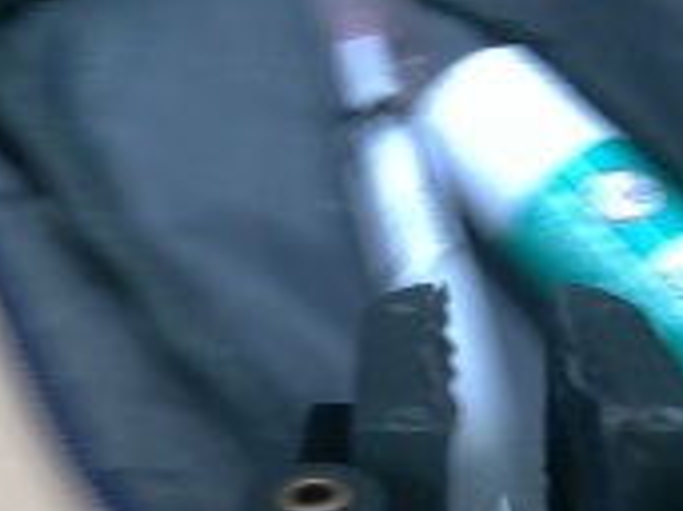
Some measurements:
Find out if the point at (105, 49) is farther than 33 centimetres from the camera no
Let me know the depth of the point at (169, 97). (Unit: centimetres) I'd say 16.9 centimetres.
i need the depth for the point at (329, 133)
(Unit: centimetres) Close to 16.8 centimetres.
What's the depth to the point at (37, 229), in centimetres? The point at (37, 229) sits about 14.0 centimetres away.
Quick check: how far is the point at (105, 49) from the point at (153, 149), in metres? About 0.024 metres.
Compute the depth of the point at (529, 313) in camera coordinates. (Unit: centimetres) It's roughly 13.7 centimetres from the lens.
